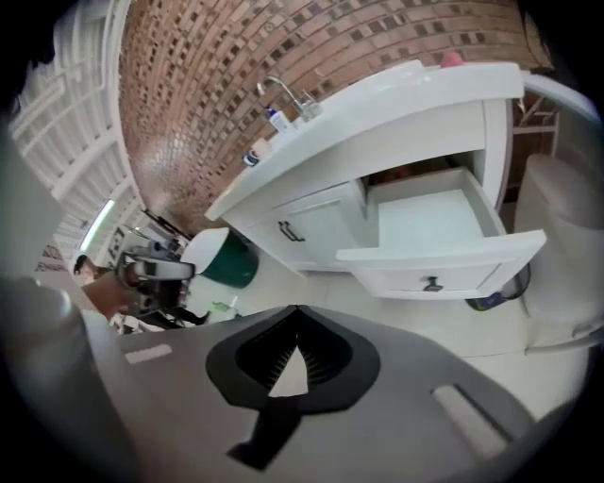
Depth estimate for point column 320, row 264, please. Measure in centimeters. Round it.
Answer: 76 cm
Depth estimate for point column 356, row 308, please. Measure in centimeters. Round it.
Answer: 73 cm
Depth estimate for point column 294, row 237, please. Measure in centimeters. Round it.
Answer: 59 cm
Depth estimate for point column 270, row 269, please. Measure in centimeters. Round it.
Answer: 141 cm
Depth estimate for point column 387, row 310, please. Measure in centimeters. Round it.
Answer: 62 cm
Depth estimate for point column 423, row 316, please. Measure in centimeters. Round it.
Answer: 50 cm
